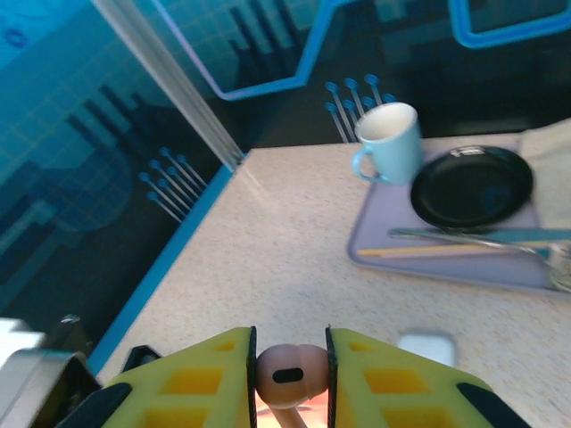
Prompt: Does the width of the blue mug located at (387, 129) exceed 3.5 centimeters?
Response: yes

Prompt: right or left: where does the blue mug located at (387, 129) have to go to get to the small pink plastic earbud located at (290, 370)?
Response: left

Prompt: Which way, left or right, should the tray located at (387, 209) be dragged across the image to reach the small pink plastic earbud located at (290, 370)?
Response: left

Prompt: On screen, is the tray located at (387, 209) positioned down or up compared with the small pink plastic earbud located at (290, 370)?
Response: up

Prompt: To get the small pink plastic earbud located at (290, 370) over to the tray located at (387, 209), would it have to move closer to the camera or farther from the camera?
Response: farther

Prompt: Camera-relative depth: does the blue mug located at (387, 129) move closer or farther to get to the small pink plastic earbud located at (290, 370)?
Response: closer

